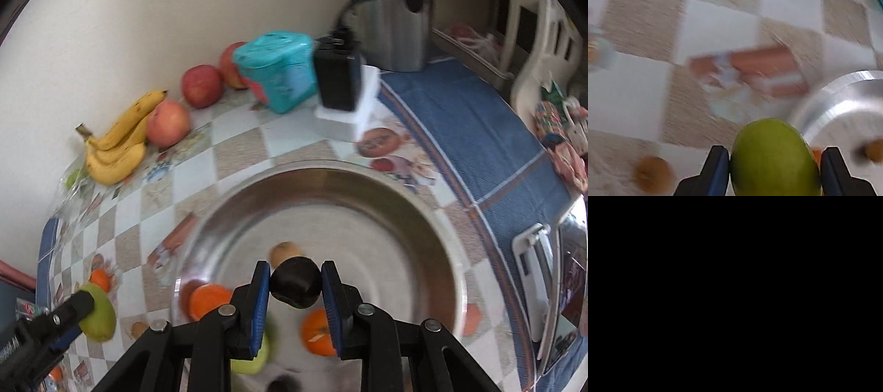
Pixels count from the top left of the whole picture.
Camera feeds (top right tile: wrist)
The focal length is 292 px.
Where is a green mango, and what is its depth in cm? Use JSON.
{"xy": [776, 174], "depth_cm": 10.7}
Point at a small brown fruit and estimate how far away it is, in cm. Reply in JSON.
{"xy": [653, 173], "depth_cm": 16.2}
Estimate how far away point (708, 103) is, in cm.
21.5
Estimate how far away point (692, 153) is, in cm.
19.7
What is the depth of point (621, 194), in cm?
16.7
